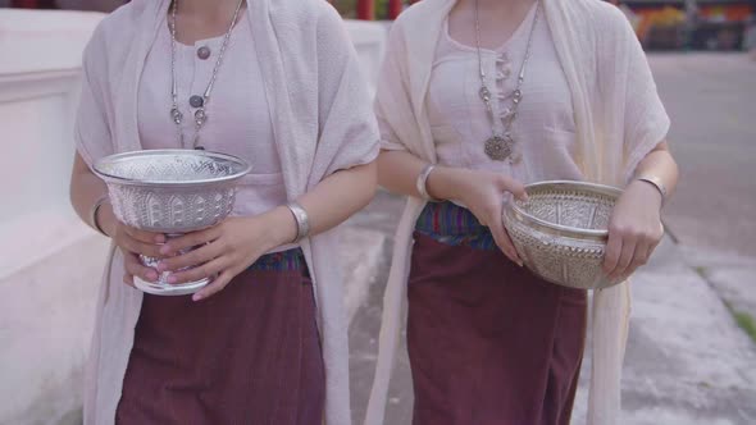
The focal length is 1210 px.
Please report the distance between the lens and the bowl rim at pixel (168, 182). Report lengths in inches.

62.7 in

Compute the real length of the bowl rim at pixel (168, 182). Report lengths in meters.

0.220 m

